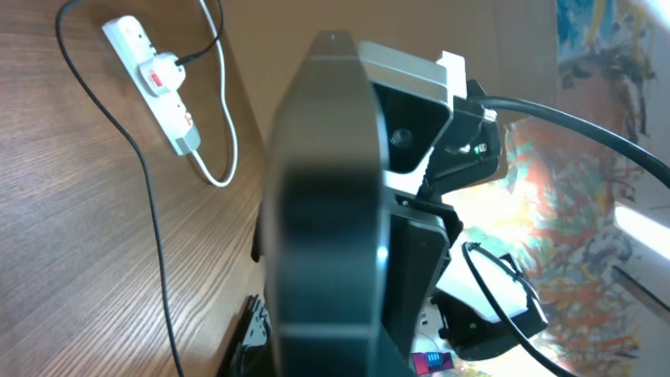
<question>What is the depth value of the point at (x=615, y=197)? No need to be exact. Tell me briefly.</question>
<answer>Depth: 8ft.</answer>
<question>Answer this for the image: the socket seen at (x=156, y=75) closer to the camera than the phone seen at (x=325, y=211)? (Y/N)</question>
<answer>N</answer>
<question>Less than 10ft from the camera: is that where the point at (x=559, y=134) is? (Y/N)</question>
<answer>Y</answer>
